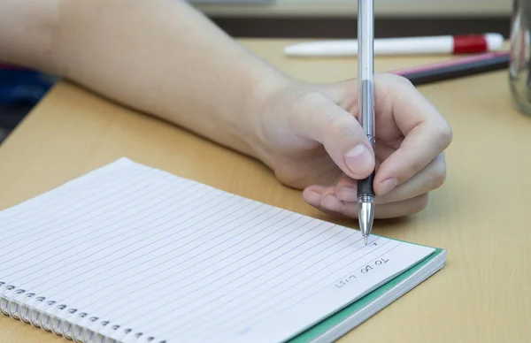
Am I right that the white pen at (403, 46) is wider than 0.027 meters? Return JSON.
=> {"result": false}
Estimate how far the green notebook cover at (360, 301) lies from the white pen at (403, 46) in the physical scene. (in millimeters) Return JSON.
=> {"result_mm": 323}
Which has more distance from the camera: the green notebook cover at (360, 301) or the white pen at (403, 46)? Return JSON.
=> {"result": "white pen"}
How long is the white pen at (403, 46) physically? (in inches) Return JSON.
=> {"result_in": 5.8}
